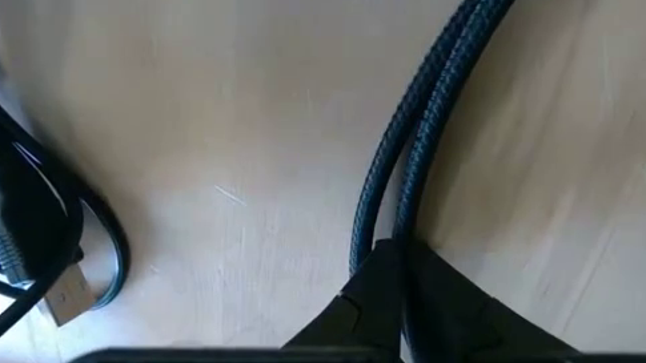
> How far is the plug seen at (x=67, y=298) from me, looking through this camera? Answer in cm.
About 12.3 cm
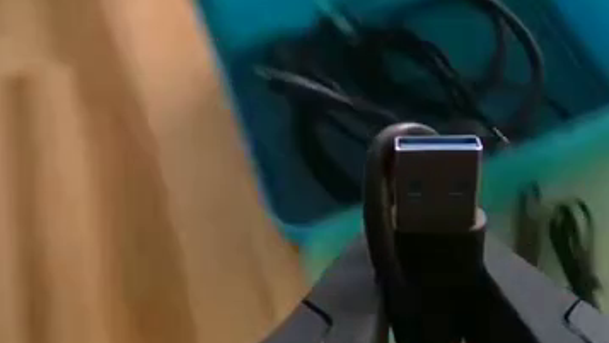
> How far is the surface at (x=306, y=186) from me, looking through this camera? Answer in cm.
About 34.9 cm
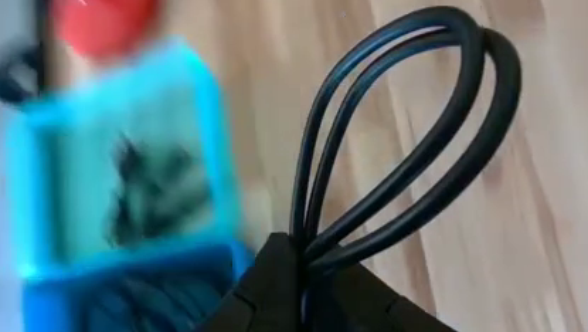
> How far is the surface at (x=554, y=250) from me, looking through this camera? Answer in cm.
About 36.4 cm
